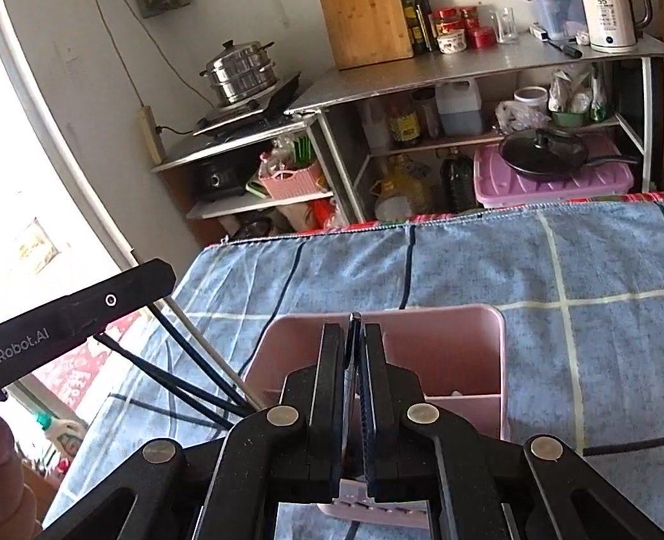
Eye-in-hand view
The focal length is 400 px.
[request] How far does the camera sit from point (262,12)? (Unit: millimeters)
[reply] 1370 millimeters.
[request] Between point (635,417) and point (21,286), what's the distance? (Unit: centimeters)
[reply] 430.2 centimeters.
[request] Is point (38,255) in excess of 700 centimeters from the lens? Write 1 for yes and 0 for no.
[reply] 0
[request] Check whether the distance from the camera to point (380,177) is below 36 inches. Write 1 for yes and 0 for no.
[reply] 0
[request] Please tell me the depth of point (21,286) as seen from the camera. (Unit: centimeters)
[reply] 301.1 centimeters.
